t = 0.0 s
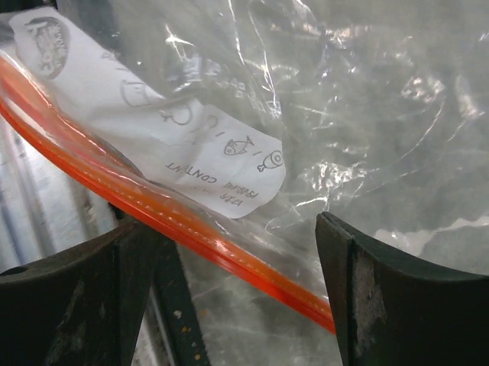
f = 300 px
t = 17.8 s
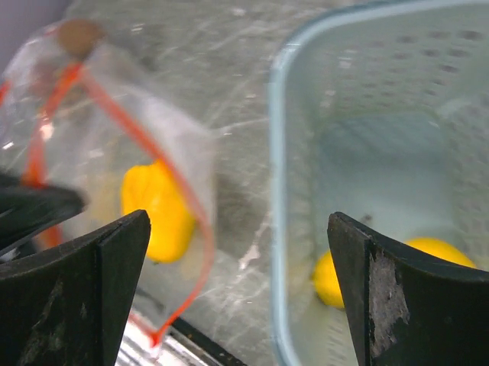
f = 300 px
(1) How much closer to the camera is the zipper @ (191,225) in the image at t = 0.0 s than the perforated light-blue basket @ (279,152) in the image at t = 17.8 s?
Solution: 2.9 in.
